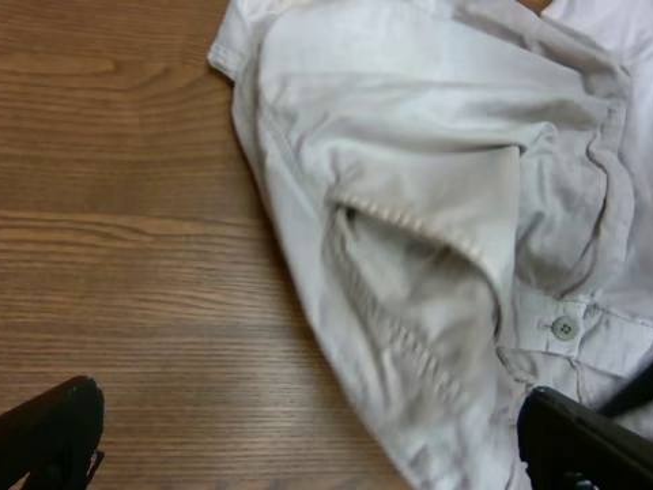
Determine the lateral and vertical displacement of the end effector required to align it with the beige cloth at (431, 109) in the end effector's frame. Roughly is fine. Spell it out. Answer: right: eight centimetres, then up: two centimetres
Lateral shift needed to align the end effector with the button? Roughly is fine. Spell it out. Answer: right: eighteen centimetres
Given the gripper's current pointing direction, how far ahead of the fingertips is the button? Roughly is fine. Spell it out. Answer: eighteen centimetres
Question for the scene: gripper goes 12 centimetres ahead in its facing direction — is the beige cloth still beyond it? Answer: yes
